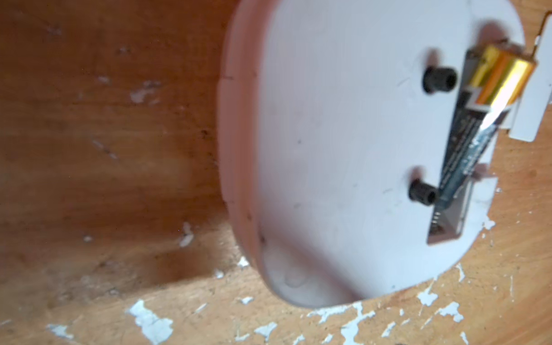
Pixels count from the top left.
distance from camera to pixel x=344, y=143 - 7.2 cm.
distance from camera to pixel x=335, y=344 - 14.7 cm.
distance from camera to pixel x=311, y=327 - 13.8 cm.
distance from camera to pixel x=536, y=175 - 16.6 cm.
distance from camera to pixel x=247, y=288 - 12.1 cm.
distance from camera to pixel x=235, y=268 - 11.7 cm.
